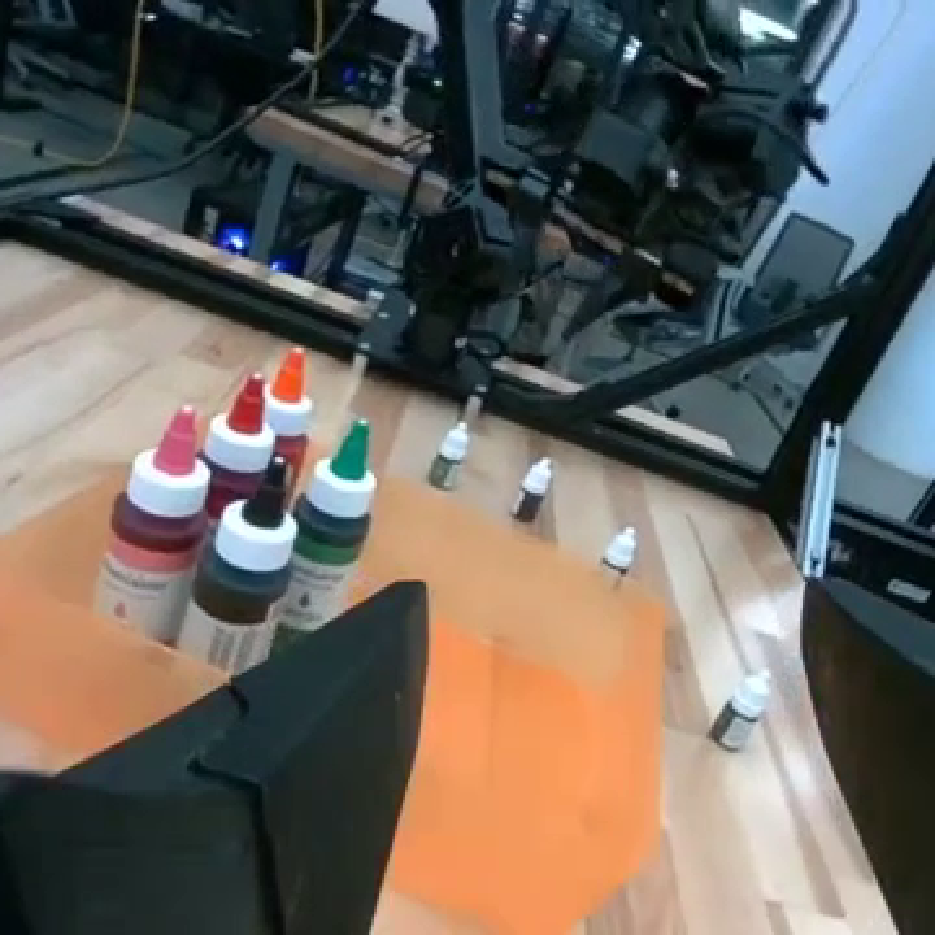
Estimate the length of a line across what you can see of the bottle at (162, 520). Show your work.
Actual size ≈ 3.4 cm
Opposite edges: (113, 507), (203, 532)
Apparent size = √((203 - 113)² + (532 - 507)²) = 93 px
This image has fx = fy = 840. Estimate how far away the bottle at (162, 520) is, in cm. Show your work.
Distance from the camera = focal length · actual size / apparent size = 840 · 3.4 / 93 = 30.7 cm
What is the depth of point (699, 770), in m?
0.468
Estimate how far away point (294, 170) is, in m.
2.248
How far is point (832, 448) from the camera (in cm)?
81.2
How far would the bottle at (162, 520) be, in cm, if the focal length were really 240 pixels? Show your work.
Distance from the camera = focal length · actual size / apparent size = 240 · 3.4 / 93 = 8.8 cm
